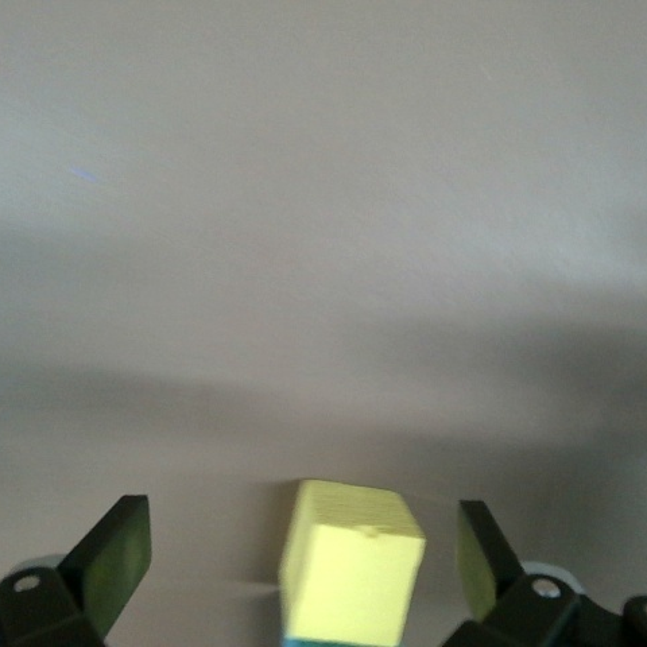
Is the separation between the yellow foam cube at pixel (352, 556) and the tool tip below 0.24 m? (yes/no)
yes
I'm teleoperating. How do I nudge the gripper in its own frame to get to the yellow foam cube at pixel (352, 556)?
right: 0.018 m; down: 0.054 m; forward: 0.082 m
